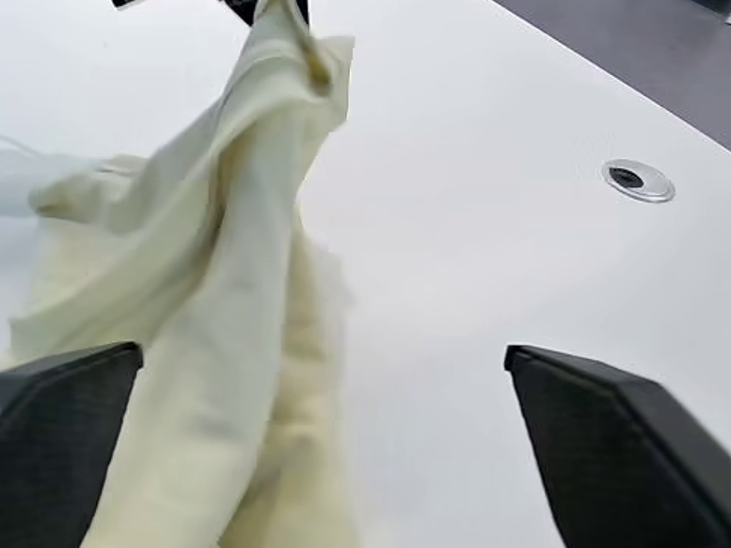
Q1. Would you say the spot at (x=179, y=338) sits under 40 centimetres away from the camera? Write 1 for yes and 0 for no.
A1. 1

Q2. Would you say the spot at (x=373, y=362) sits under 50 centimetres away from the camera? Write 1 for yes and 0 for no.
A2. 1

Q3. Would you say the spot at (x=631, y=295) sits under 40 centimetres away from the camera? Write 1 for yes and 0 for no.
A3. 1

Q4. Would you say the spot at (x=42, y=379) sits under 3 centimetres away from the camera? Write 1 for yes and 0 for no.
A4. 0

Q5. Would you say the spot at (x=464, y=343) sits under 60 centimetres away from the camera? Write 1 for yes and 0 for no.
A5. 1

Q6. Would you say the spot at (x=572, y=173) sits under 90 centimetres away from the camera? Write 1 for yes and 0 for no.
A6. 1

